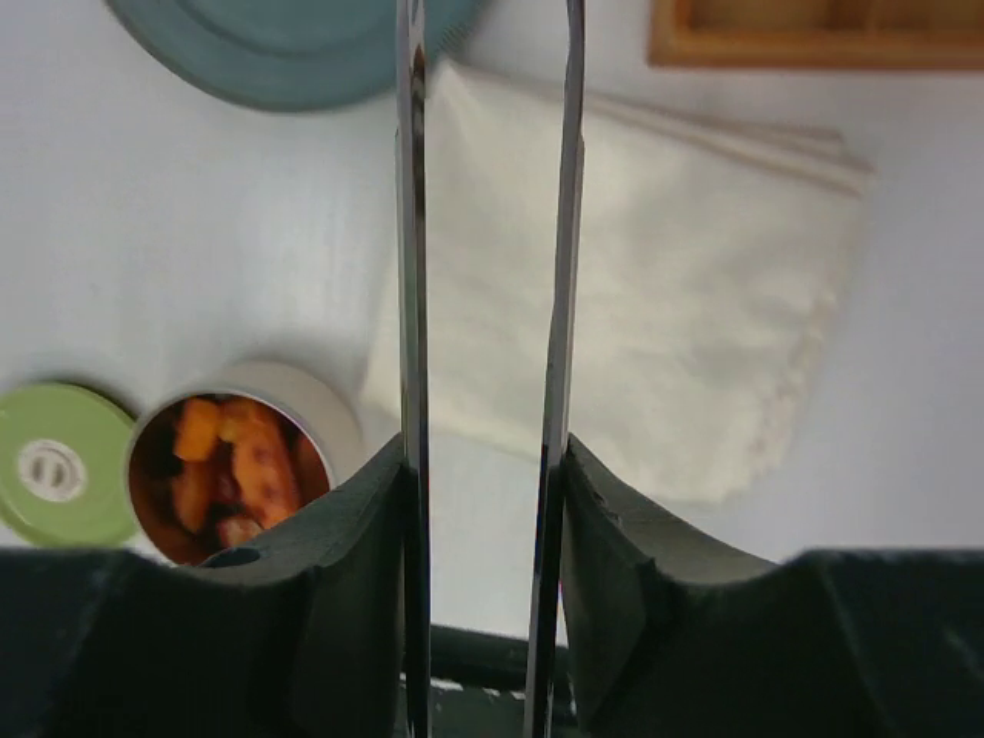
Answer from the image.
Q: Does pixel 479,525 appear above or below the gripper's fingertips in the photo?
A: Below
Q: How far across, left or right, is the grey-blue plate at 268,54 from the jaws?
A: Left by 11.1 cm
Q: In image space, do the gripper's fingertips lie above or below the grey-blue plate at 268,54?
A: Below
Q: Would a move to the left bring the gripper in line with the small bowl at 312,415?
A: Yes
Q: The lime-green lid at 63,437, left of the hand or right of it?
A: Left
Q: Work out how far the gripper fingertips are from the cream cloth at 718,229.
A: 21.4 cm
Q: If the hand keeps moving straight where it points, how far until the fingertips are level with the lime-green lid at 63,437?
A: 11.8 cm
